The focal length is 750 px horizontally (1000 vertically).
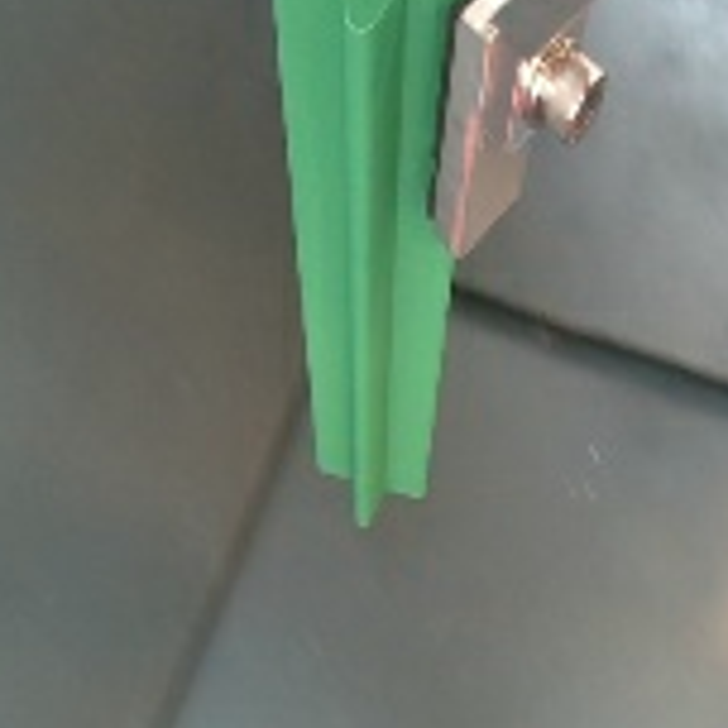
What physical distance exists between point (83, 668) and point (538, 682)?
168 mm

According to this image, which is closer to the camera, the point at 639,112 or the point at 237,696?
the point at 237,696

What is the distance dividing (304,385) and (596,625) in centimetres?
14.8

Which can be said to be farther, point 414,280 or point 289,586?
point 289,586

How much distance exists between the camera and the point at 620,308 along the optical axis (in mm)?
345

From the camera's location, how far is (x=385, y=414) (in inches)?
7.75

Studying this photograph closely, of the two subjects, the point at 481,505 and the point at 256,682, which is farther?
the point at 481,505

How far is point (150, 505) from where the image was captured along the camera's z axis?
0.957 feet

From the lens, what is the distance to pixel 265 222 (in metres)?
0.34

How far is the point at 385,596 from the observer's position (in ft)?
1.03

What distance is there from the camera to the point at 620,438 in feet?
1.11

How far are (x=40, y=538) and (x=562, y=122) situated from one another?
0.731 feet

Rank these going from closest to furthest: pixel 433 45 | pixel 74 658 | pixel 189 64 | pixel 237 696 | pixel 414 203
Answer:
1. pixel 433 45
2. pixel 414 203
3. pixel 74 658
4. pixel 237 696
5. pixel 189 64

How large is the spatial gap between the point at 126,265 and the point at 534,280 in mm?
185

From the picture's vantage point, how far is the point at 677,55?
0.32 meters

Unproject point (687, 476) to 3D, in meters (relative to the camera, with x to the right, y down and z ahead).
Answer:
(0.139, 0.036, 0.329)

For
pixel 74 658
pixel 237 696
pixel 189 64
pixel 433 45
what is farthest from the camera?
pixel 189 64

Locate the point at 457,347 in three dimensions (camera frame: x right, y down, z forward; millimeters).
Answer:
(45, -6, 362)

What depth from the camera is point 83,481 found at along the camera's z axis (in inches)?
10.84

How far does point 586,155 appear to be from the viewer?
34.0 cm

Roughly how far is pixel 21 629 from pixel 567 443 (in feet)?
0.74

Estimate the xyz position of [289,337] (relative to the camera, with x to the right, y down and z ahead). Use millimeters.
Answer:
(-34, -9, 345)
